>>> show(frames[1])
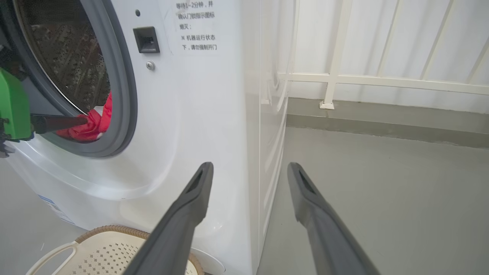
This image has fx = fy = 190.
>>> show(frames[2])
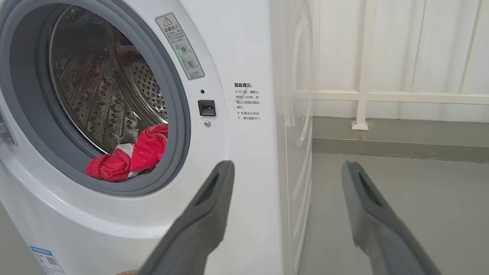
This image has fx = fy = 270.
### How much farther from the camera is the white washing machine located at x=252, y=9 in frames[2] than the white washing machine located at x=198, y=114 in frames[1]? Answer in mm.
104 mm.

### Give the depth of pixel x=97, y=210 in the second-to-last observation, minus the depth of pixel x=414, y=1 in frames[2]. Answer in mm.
-603 mm.

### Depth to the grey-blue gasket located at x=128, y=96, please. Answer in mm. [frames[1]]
210 mm.

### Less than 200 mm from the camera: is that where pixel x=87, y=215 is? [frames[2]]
No.

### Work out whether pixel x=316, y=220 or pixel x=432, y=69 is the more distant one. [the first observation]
Pixel x=432, y=69.

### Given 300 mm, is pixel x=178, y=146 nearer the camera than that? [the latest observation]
No.

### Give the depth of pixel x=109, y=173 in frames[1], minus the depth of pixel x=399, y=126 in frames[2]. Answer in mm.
-858 mm.

